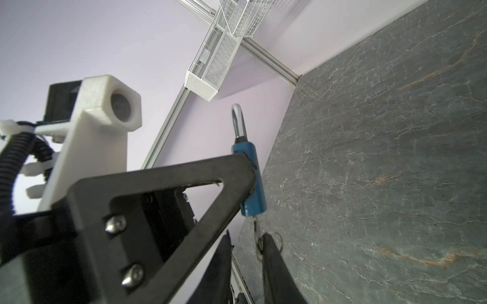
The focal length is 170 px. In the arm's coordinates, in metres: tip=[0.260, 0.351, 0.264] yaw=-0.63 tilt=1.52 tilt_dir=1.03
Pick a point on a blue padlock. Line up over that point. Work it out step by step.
Blue padlock: at (254, 206)
Going straight down, the gripper lands at: (244, 243)
Gap right in the picture: about 0.024 m
Gap up in the picture: about 0.003 m
Picture right, in the arm's axes = (cos(yaw), sin(yaw)) = (cos(-0.63), sin(-0.63)) = (0.808, -0.589)
Picture up, in the arm's axes = (-sin(yaw), cos(yaw)) = (0.589, 0.808)
Move = gap right * picture right + gap up * picture up = 0.024 * (0.808, -0.589) + 0.003 * (0.589, 0.808) = (0.021, -0.012) m
New position = tip + move = (0.260, 0.351) + (0.021, -0.012) = (0.281, 0.339) m
Length of the move = sqrt(0.021^2 + (-0.012)^2) = 0.024 m
Already lined up (within 0.02 m)? 0.024 >= 0.02, so no
